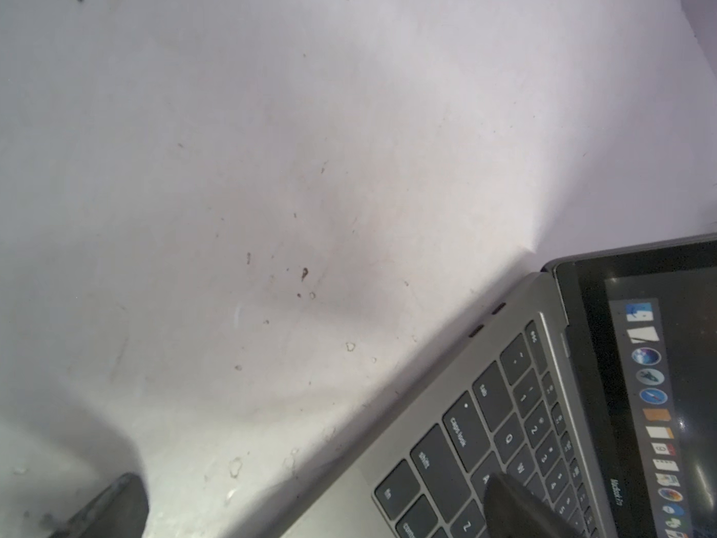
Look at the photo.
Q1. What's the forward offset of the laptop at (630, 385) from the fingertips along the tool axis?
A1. 66 millimeters.

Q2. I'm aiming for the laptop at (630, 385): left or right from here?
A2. Right, no doubt.

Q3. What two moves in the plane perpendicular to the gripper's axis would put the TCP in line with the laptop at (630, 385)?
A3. It's 147 millimeters to the right and 20 millimeters down.

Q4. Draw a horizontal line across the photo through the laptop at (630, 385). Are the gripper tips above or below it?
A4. In the photo, the gripper tips are below the laptop at (630, 385).

